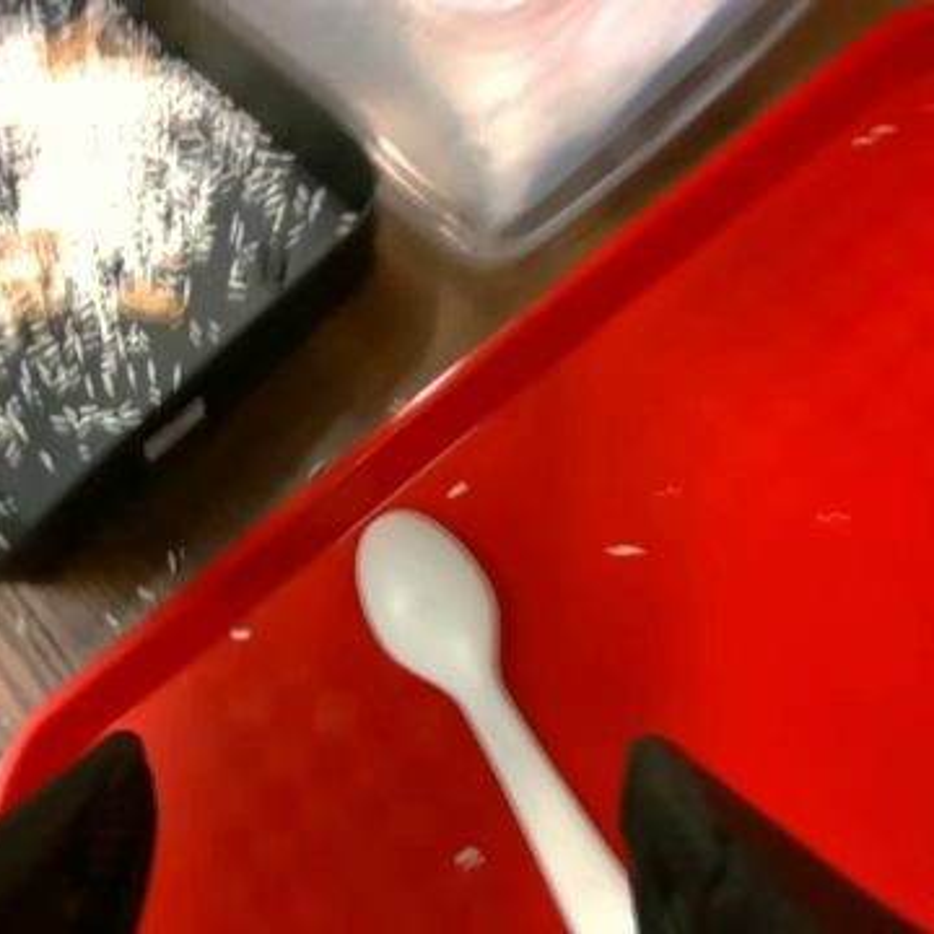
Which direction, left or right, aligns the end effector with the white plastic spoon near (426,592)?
Right.
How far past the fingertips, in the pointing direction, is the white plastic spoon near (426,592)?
Around 12.6 cm.
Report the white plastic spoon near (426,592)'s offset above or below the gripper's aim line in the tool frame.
Down 5.8 cm.
